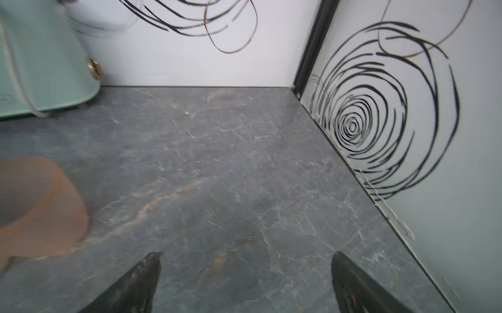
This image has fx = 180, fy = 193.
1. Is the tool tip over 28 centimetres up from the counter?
Nope
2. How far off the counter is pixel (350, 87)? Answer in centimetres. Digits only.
7.6
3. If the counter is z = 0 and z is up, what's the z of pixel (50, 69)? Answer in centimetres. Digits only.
7.5
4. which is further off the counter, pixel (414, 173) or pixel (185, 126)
pixel (414, 173)
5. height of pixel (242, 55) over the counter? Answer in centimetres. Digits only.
5.8
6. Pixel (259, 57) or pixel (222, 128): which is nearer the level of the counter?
pixel (222, 128)
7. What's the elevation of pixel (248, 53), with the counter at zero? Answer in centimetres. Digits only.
6.3
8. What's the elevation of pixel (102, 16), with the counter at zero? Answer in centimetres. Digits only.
10.9
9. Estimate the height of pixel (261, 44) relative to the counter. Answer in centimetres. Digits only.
8.7
